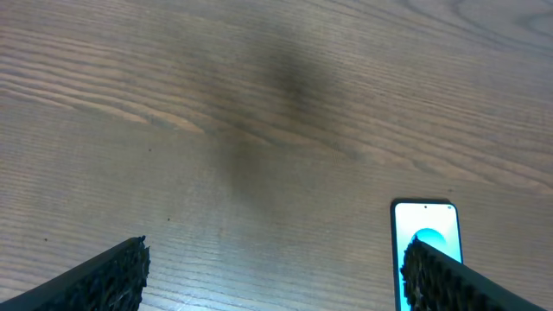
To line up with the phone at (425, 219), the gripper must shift right.
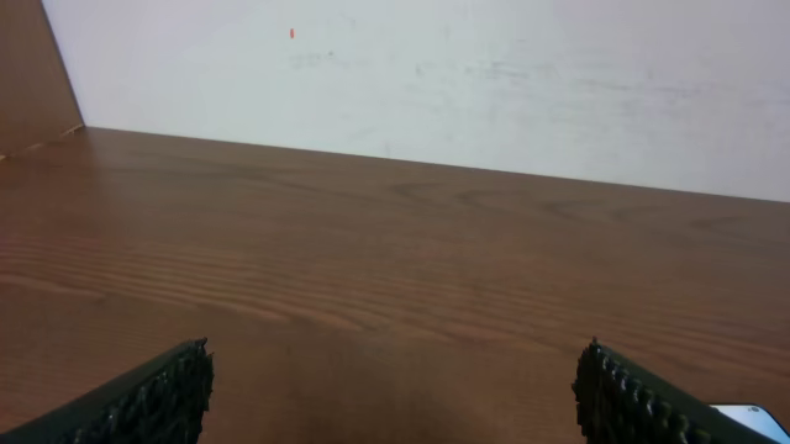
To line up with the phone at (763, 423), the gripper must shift right.
